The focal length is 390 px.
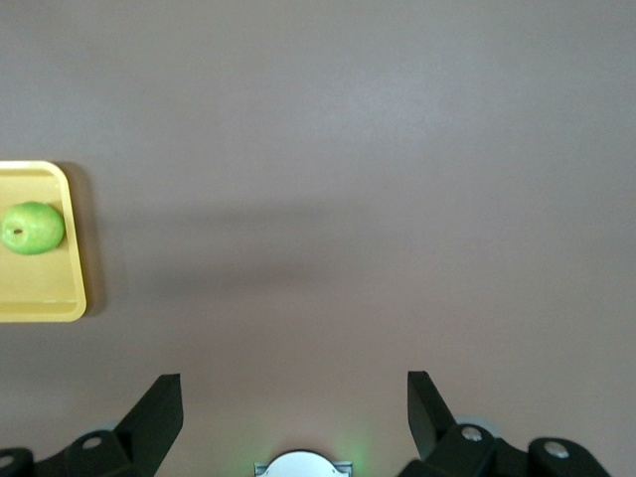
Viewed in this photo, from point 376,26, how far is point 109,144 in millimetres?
443

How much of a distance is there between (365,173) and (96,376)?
1.969 feet

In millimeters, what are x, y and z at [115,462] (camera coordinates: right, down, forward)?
(-51, 55, 94)

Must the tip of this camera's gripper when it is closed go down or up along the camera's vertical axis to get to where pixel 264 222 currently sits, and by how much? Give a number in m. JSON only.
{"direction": "up", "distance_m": 0.089}

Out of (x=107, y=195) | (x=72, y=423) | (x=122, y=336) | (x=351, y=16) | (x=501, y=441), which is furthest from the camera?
(x=72, y=423)

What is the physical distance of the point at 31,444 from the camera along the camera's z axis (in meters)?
0.731

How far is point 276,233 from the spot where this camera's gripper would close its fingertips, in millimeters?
471

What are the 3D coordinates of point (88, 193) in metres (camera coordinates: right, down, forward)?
(-0.374, -0.076, 0.617)

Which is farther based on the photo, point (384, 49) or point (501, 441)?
point (384, 49)

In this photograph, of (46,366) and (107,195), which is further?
(46,366)

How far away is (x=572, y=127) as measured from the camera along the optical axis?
579mm

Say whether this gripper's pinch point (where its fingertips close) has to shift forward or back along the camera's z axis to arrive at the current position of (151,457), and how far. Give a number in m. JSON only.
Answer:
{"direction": "back", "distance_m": 0.041}

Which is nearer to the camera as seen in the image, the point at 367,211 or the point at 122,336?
the point at 367,211

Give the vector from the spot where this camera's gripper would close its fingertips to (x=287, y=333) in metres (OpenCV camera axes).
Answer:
(-0.046, 0.102, 0.502)

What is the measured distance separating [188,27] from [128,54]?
99mm

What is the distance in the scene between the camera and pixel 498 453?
99 mm

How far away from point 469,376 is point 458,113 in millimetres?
447

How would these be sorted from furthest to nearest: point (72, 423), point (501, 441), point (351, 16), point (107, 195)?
1. point (72, 423)
2. point (107, 195)
3. point (351, 16)
4. point (501, 441)

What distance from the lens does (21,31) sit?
0.564 meters

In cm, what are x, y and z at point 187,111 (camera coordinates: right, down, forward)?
(-20.3, -19.6, 58.5)

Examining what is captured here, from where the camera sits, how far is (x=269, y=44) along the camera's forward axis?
56.1cm

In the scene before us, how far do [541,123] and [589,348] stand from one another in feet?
1.303

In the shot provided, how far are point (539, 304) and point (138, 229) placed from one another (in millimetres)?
680

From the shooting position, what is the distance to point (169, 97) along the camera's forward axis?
58.1 centimetres

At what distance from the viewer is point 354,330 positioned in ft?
2.174

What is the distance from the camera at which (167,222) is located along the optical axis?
2.052ft

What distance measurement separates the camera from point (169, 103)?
58.3 cm
